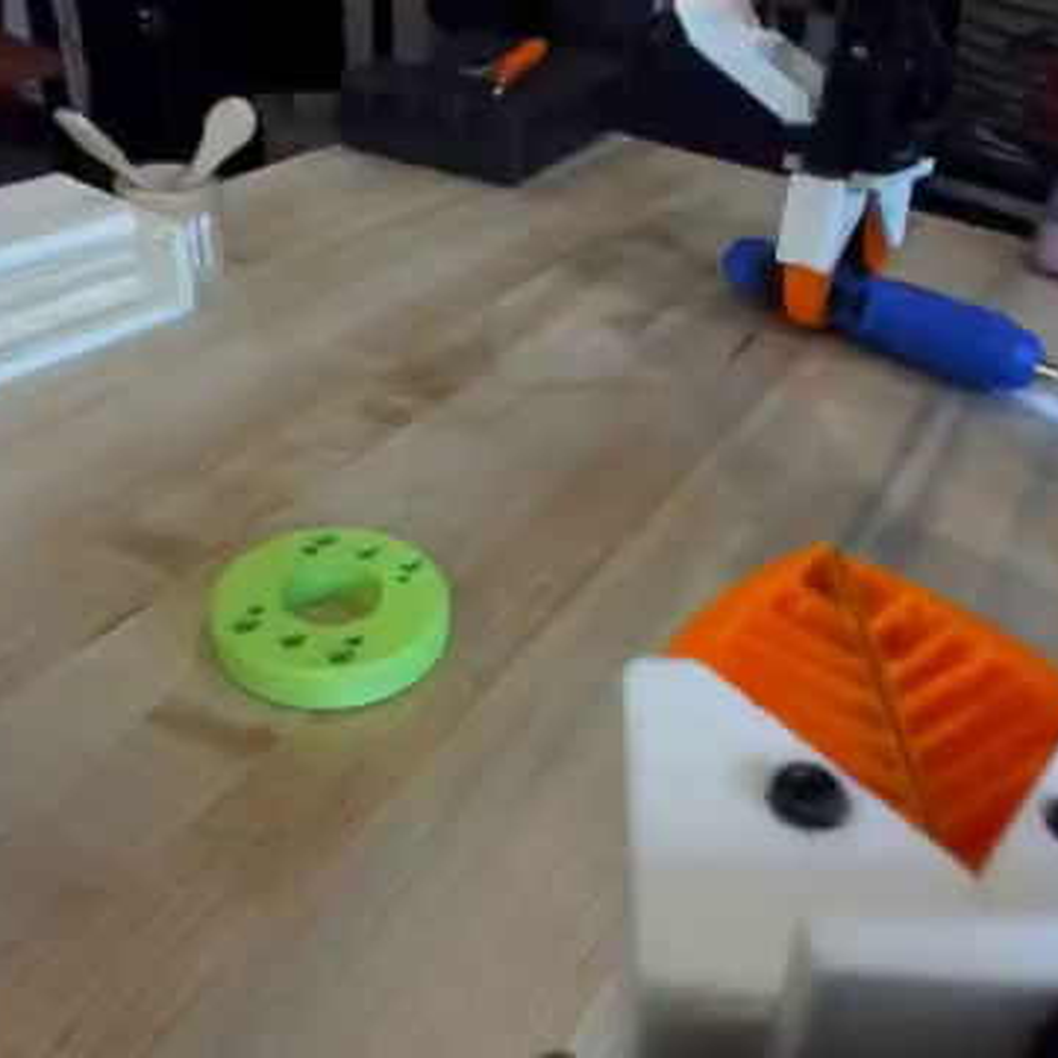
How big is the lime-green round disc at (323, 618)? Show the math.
Physical span ≈ 8.6 cm
Opposite edges: (210, 618), (448, 618)
Span in pixels = 448 - 210 = 238 px
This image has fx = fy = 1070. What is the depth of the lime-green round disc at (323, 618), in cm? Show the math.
Distance from the camera = focal length * physical span / span in pixels = 1070 * 8.6 / 238 = 38.7 cm
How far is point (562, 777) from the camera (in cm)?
36.9
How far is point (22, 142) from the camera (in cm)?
309.0
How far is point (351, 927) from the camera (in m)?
0.316
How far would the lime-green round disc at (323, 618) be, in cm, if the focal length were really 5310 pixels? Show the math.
Distance from the camera = focal length * physical span / span in pixels = 5310 * 8.6 / 238 = 191.9 cm
